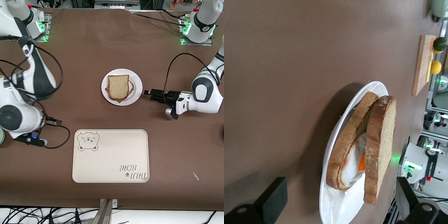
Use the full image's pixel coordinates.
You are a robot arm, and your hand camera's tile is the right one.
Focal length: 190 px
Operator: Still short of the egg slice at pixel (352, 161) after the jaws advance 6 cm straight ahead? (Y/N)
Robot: Y.
